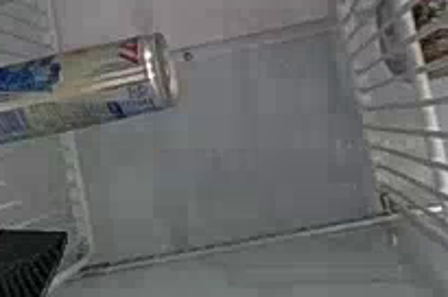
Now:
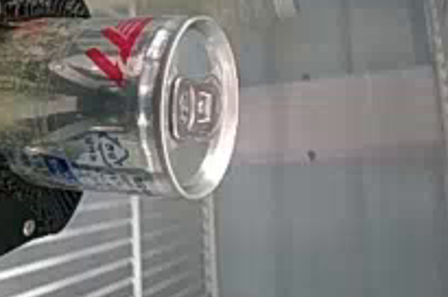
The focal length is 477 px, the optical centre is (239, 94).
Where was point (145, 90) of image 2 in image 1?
moved
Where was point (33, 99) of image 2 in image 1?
moved
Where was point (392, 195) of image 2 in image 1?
[284, 84]
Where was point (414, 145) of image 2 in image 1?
[302, 22]
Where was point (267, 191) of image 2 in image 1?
hidden
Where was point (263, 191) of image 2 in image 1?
hidden
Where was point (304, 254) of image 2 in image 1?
[194, 169]
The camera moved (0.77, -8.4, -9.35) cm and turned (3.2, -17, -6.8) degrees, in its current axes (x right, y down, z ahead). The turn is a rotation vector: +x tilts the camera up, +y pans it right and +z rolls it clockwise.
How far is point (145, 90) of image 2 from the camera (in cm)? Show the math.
Same point in image 1: it moved, so can't triangulate
Depth ≈ 11.4 cm
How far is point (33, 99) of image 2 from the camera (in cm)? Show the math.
Same point in image 1: it moved, so can't triangulate
Depth ≈ 12.2 cm
